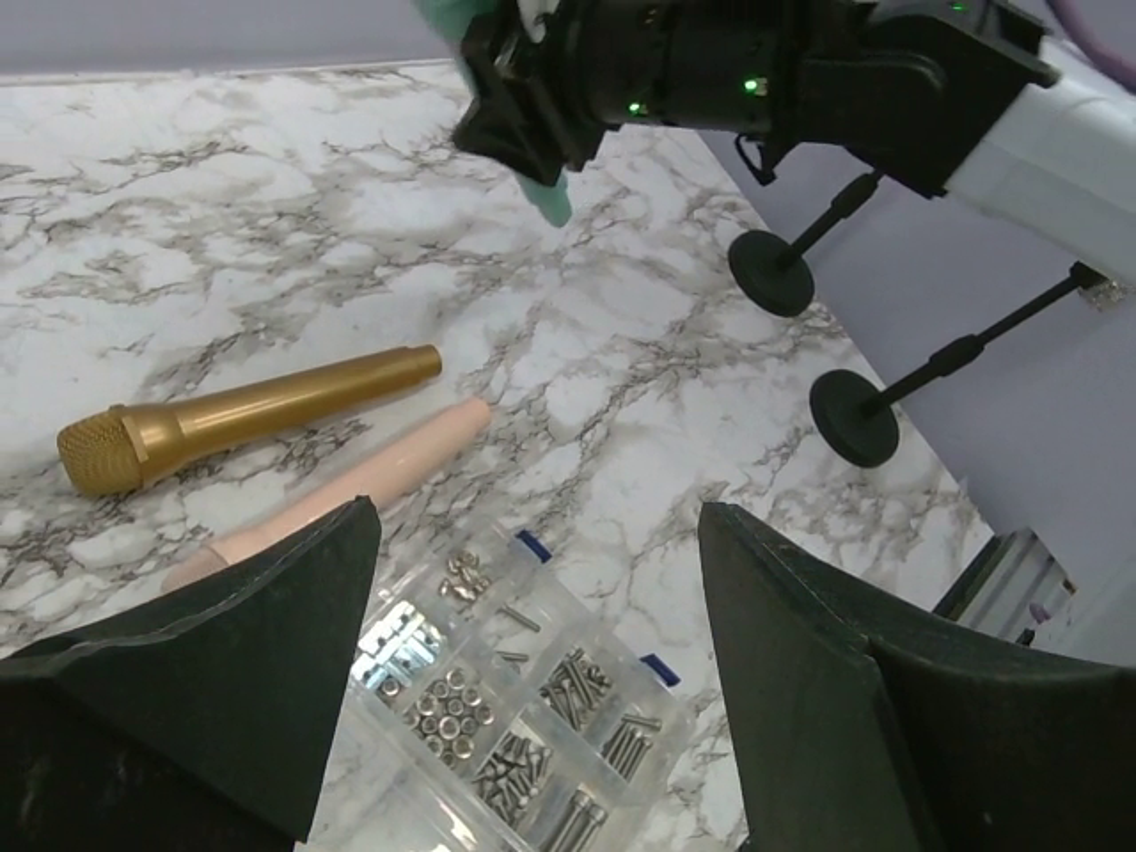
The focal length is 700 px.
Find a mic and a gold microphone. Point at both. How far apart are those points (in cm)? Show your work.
Mic: at (403, 462), depth ≈ 45.1 cm
Gold microphone: at (125, 448), depth ≈ 36.5 cm
Difference in the image plane ≈ 12.8 cm
Depth difference = 45.1 − 36.5 = 8.6 cm
Straight-line distance = √(difference in the image plane² + depth difference²) = √(12.8² + 8.6²) = 15.4 cm
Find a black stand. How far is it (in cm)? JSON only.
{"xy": [854, 416], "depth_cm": 71.3}
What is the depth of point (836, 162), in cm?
77.1
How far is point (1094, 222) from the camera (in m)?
0.27
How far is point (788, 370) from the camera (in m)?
0.72
